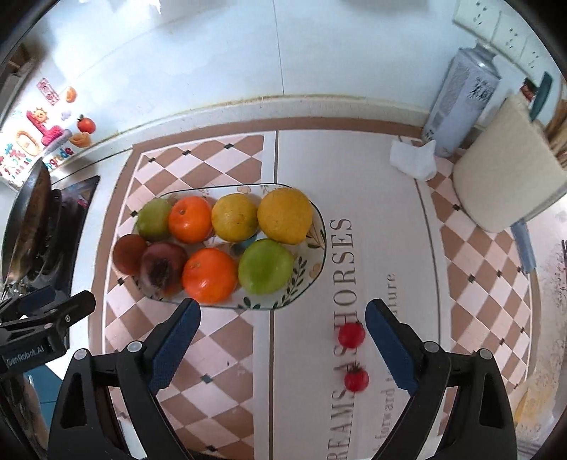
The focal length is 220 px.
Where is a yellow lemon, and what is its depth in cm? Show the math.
Pixel: (284, 211)
Edge pixels: (274, 239), (296, 189)
Size in pixels = sqrt((296 - 274)^2 + (239 - 189)^2) = 55 px
Real size ≈ 5.8 cm
Distance from the camera = focal length * real size / size in pixels = 220 * 5.8 / 55 = 23.2 cm
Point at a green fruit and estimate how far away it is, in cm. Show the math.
Pixel: (266, 264)
Edge pixels: (248, 293), (280, 244)
Size in pixels = sqrt((280 - 248)^2 + (293 - 244)^2) = 59 px
Real size ≈ 5.9 cm
Distance from the camera = focal length * real size / size in pixels = 220 * 5.9 / 59 = 22.0 cm
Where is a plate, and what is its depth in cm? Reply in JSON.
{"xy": [310, 253], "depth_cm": 25.2}
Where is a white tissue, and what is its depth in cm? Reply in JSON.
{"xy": [416, 162], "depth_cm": 29.0}
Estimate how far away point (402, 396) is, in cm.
19.5
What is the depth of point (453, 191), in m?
0.28
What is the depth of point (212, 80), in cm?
27.7
